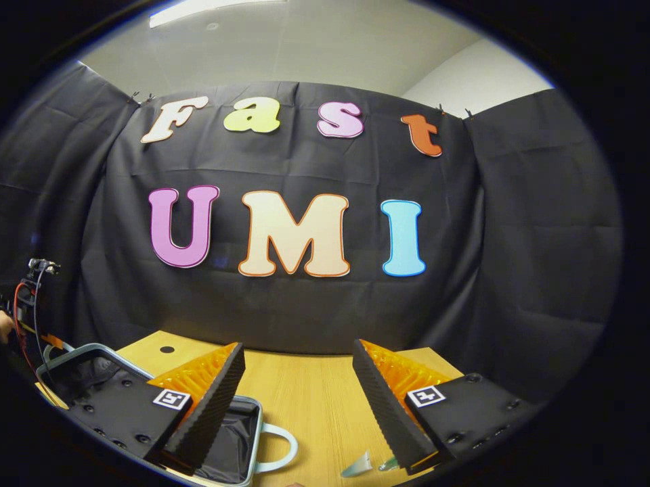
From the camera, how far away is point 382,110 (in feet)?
2.760

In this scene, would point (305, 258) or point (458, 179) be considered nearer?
point (305, 258)

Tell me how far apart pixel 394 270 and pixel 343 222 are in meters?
0.277

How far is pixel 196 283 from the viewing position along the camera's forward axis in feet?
2.020

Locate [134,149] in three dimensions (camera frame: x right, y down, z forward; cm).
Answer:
(-79.3, -47.8, 57.0)

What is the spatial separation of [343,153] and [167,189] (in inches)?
26.76

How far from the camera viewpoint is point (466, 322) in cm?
87.9

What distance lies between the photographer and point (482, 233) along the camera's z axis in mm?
880

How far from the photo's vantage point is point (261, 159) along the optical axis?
70.6 cm

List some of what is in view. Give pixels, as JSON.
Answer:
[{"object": "suitcase", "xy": [252, 412]}, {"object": "skin care tube", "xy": [359, 465]}]

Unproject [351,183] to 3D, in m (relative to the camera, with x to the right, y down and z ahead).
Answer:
(0.101, -0.253, 0.783)

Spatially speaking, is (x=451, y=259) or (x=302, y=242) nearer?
(x=302, y=242)

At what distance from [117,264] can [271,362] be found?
2.379 feet

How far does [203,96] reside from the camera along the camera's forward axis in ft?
2.247

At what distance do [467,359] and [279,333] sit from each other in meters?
1.024

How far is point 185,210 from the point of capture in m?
0.620

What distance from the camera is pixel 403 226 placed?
80.1cm
